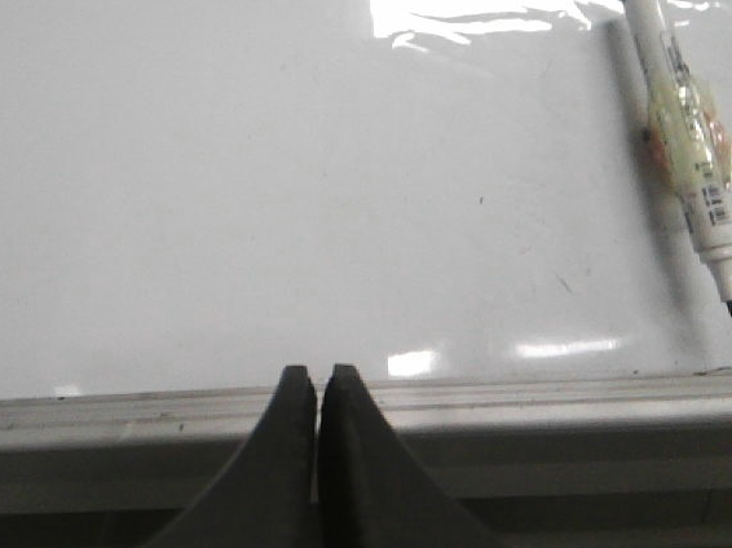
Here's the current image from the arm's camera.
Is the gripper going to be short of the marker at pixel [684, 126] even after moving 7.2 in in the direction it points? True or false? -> false
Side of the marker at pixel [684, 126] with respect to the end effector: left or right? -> Easy: right.
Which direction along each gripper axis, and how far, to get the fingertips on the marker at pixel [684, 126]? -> Go 5.4 in to the right, 1.0 in up and 5.4 in forward.
